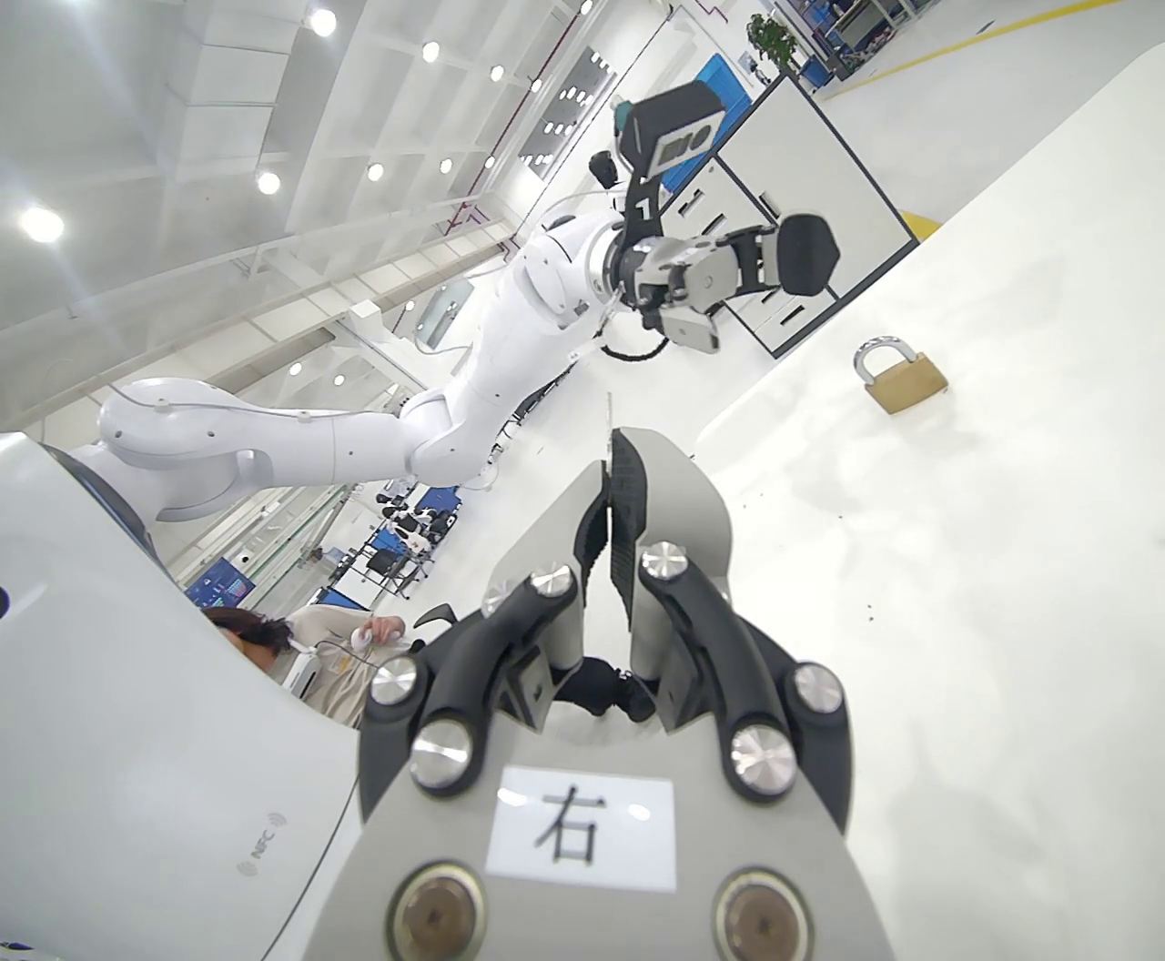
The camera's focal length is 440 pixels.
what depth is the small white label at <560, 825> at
0.048 m
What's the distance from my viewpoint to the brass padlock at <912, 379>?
0.303 m
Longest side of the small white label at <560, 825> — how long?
0.021 m
